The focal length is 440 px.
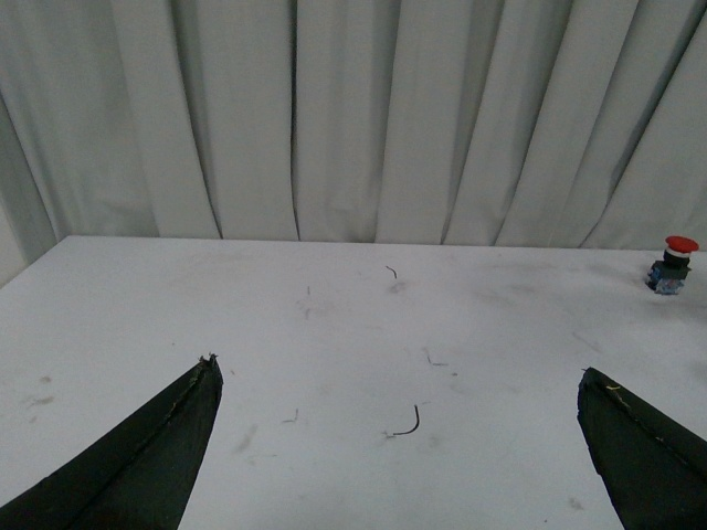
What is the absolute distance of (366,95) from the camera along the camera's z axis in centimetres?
56.3

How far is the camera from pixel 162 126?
574mm

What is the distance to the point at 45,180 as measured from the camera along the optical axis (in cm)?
63.3

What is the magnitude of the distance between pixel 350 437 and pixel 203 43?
0.48m

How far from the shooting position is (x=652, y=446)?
77 millimetres

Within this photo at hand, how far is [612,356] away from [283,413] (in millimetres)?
373

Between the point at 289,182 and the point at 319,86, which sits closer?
the point at 319,86

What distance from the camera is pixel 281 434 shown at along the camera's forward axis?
0.39 m

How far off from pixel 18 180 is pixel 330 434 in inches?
21.95

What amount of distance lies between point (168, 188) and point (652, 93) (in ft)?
2.18

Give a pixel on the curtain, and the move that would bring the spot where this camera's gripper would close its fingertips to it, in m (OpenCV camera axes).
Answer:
(330, 112), offset (-0.040, -0.228, 0.471)

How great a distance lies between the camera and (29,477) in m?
0.35

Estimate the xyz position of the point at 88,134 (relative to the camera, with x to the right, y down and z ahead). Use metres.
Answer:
(-0.367, -0.189, 0.602)

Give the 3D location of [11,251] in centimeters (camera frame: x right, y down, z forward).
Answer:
(-46.7, -2.7, 59.3)

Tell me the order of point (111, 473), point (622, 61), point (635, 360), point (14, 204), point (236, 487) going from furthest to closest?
1. point (14, 204)
2. point (622, 61)
3. point (635, 360)
4. point (236, 487)
5. point (111, 473)

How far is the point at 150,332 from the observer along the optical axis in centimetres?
50.7

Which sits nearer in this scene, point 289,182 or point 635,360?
point 635,360

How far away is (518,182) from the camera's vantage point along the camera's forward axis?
24.77 inches
